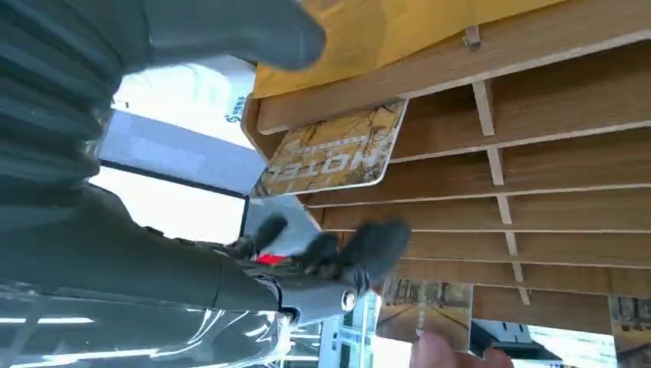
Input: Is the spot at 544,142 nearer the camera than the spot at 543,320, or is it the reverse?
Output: The spot at 544,142.
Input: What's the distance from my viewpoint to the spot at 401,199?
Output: About 15.4 cm.
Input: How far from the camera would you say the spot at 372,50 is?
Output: Estimated at 12.7 cm.
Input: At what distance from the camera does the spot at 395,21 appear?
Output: Looks like 12.4 cm.
